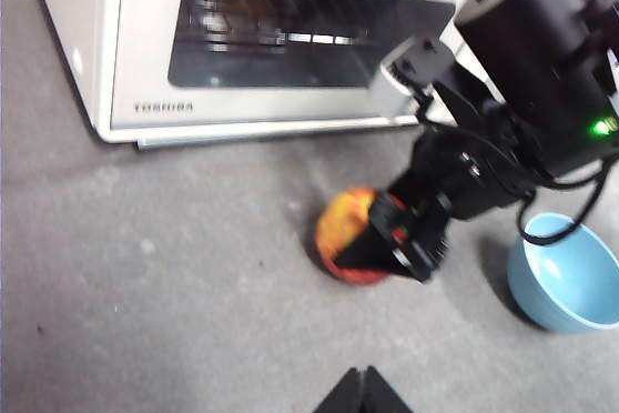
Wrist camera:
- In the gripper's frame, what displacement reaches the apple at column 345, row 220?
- Left 1.4 centimeters, down 3.2 centimeters, forward 25.3 centimeters
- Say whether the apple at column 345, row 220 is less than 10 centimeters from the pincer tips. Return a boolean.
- False
